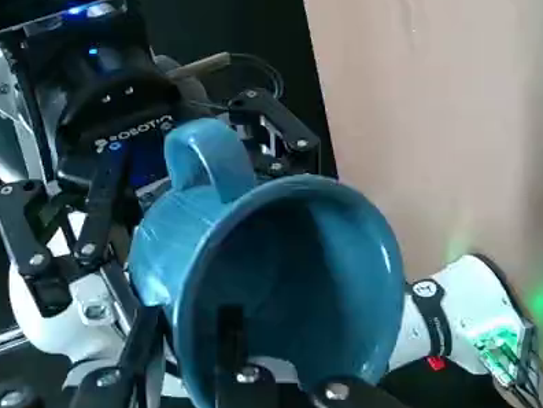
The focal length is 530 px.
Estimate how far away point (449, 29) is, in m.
0.78
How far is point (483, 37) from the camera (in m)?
0.71
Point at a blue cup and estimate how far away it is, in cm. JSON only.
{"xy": [298, 250], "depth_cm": 18.0}
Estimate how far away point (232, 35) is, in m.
1.45
